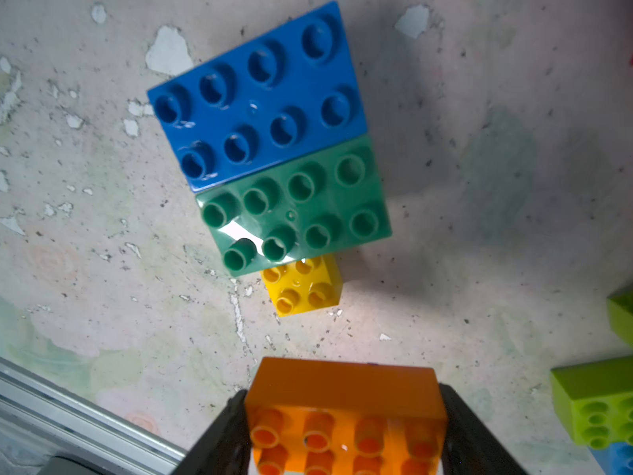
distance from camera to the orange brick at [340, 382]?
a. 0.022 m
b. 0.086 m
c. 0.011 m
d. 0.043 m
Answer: b
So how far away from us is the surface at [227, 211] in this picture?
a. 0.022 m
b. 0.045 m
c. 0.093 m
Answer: c
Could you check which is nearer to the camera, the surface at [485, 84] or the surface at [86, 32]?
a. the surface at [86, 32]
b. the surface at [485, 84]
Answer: b
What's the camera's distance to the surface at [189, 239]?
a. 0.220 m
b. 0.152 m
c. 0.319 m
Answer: b
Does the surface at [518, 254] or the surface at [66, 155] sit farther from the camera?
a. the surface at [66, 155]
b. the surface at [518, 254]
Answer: a
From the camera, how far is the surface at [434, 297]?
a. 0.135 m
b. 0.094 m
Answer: a
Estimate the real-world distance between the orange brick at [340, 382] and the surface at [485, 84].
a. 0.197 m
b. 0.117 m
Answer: b
